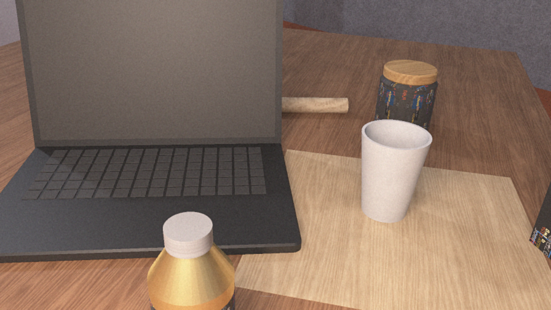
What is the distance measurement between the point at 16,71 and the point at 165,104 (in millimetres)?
464

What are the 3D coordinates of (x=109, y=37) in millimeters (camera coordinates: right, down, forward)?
(-205, -146, 578)

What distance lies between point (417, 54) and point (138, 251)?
84.6 cm

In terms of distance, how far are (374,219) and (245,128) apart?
21.6cm

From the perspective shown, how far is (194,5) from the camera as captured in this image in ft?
1.891

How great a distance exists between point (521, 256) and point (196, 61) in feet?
1.410

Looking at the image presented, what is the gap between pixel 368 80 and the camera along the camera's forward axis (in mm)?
907

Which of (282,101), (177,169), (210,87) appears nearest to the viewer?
(177,169)

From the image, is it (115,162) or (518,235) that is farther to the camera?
(115,162)

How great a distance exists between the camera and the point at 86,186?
1.725 feet

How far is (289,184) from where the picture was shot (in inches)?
21.43

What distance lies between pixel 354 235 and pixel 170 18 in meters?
0.343

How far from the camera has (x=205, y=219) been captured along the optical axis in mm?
293

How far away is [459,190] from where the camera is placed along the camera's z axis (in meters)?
0.564

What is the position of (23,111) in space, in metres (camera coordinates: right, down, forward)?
(-0.394, -0.068, 0.731)

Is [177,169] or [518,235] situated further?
[177,169]

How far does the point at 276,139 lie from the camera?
0.633 m

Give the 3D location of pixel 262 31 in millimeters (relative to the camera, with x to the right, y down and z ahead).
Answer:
(-16, -157, 592)

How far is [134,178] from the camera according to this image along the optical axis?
545 mm

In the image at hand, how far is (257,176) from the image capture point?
0.556 meters

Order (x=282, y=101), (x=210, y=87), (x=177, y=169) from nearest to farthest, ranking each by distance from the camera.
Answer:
(x=177, y=169) < (x=210, y=87) < (x=282, y=101)

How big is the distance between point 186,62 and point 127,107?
0.096 m
